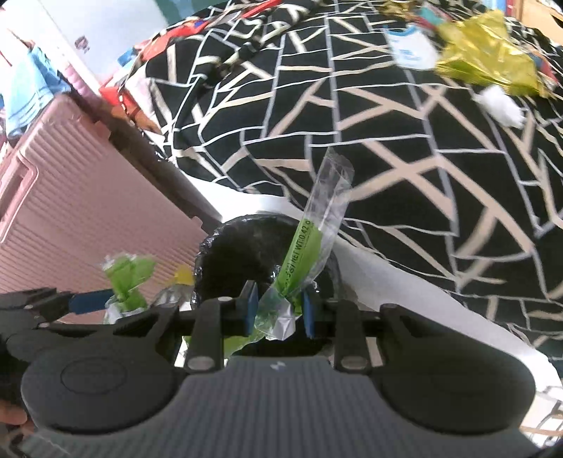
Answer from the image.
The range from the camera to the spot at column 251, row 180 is 307 mm.
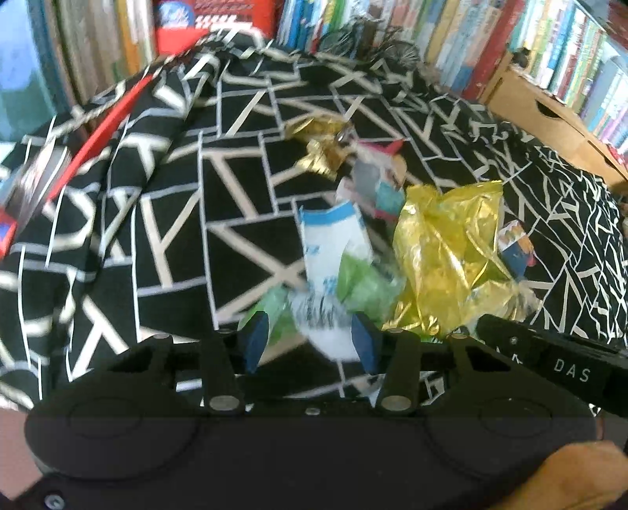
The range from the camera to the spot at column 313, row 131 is 287 mm.
